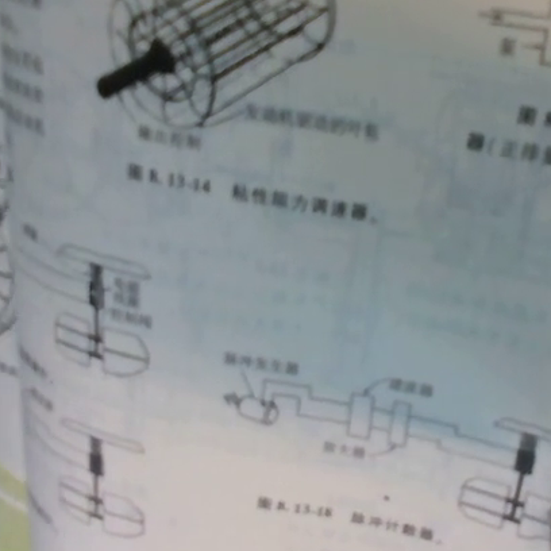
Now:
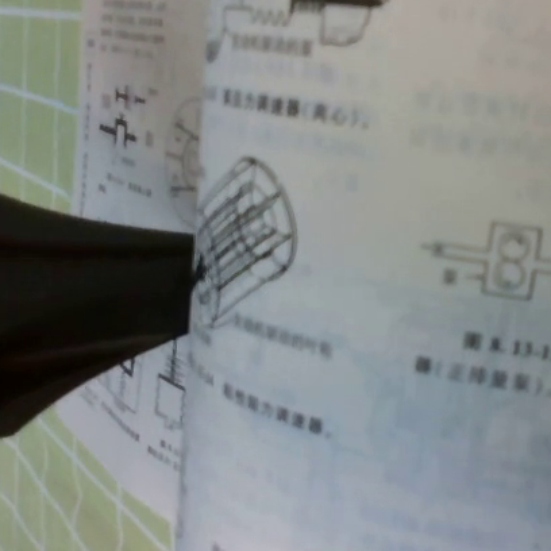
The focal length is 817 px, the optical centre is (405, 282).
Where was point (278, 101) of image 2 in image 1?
out of view
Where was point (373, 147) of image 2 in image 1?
out of view
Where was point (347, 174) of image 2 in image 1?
out of view
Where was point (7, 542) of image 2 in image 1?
out of view
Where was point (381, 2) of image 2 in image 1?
out of view
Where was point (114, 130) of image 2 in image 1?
out of view
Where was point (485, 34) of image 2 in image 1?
out of view
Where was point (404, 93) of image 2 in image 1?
out of view
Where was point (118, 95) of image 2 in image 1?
out of view
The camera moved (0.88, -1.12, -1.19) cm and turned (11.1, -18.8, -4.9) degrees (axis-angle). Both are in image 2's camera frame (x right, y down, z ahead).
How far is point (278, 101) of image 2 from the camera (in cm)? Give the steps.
Match in image 1: out of view, so can't triangulate
Depth by eye: about 14.0 cm
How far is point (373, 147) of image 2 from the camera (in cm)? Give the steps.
Match in image 1: out of view, so can't triangulate
Depth by eye: about 13.3 cm
